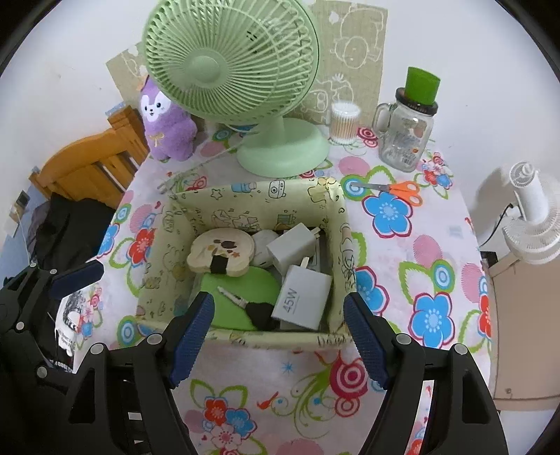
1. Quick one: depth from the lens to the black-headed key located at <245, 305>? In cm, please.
Close to 21.7 cm.
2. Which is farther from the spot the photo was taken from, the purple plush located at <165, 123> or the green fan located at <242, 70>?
The purple plush is deeper.
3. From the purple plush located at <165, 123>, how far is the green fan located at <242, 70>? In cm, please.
Around 26.8 cm, point to point.
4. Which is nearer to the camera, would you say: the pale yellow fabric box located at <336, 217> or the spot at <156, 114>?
The pale yellow fabric box located at <336, 217> sits closer.
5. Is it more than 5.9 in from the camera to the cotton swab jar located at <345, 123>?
yes
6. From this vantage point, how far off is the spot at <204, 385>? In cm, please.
Depth: 20.9 cm.
